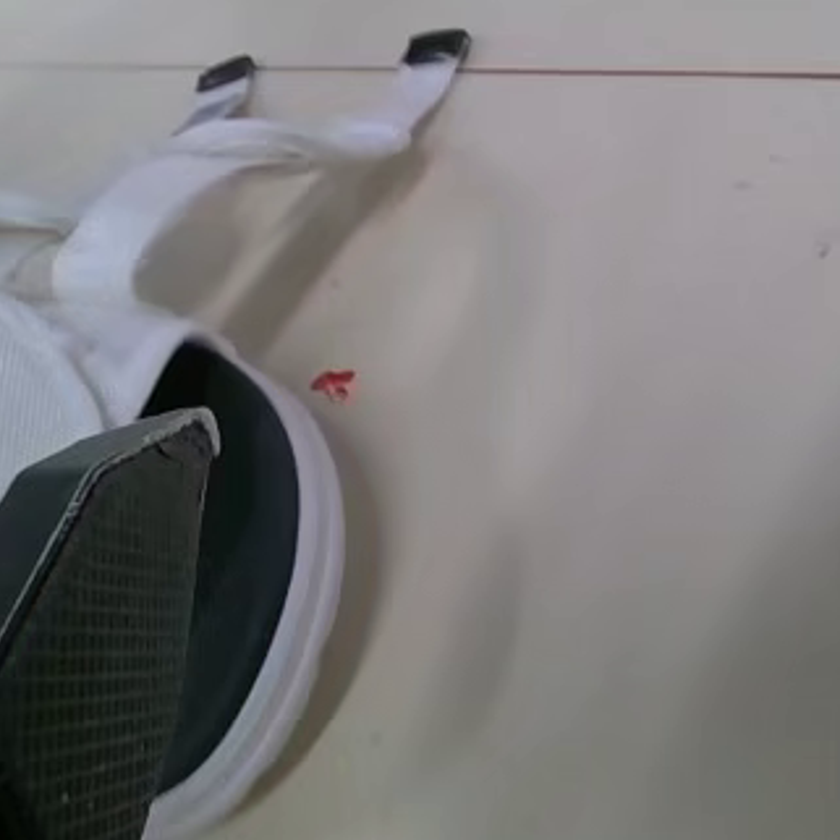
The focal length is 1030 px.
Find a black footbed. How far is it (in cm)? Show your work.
Position in the image: (252, 511)
Edges: (218, 356), (233, 722)
Size in pixels = sqrt((233 - 218)**2 + (722 - 356)**2) = 366 px
Actual size ~ 7.1 cm
Depth = focal length * actual size / size in pixels = 1030 * 7.1 / 366 = 20.0 cm
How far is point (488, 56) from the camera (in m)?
0.326
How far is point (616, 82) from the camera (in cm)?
29.0
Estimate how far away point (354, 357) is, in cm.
24.9
